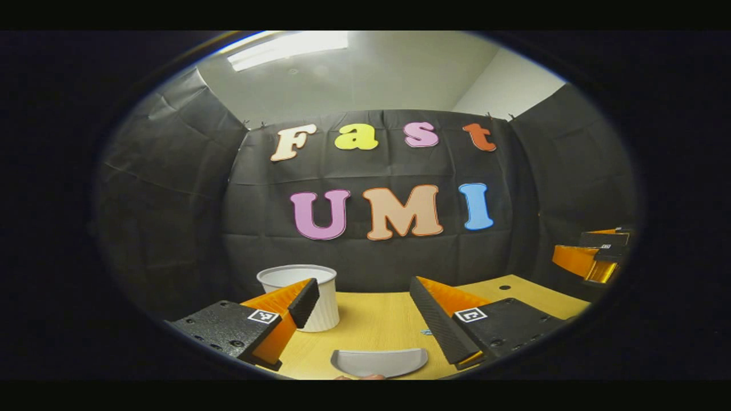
Input: How far apart, point to point, are the surface at [354, 244] and the surface at [317, 182]? Answer in metres.
Output: around 0.235 meters
Input: Camera-to-surface at [317, 182] range? Answer in metres.
Output: around 0.529 meters
Input: depth from camera for the surface at [473, 240]
Answer in metres.
Output: around 0.494 meters
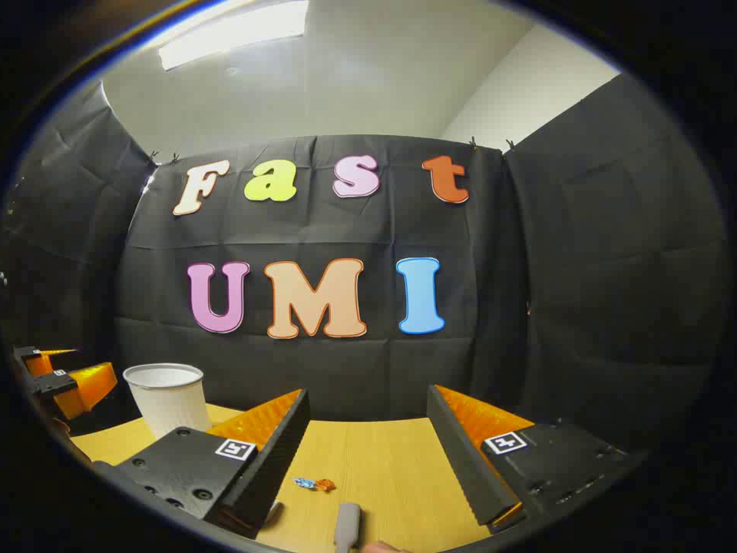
Input: How far apart, point to point, are the surface at [240, 269] and the surface at [301, 278]? Answer in metres.
Output: around 0.176 meters
Input: Camera-to-surface at [301, 278] range? Answer in metres.
Output: around 0.612 meters
Input: depth from camera for the surface at [468, 338]
Answer in metres.
Output: around 0.628 meters
